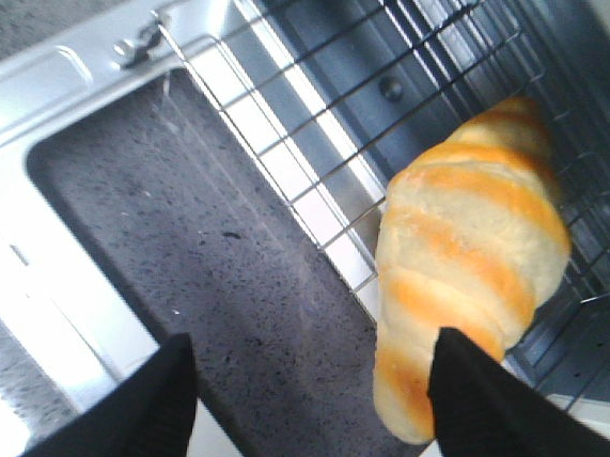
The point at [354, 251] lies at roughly 262 mm from the camera.
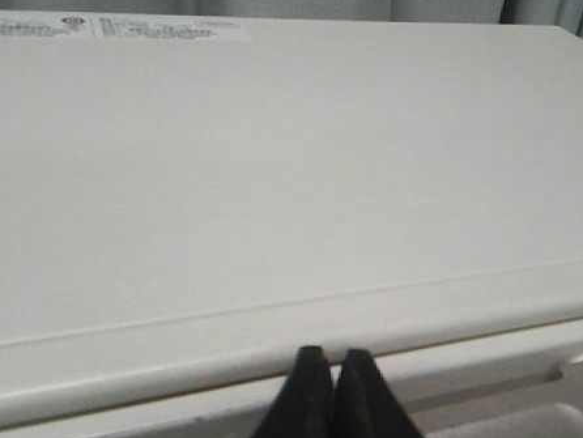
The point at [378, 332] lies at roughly 124 mm from the camera.
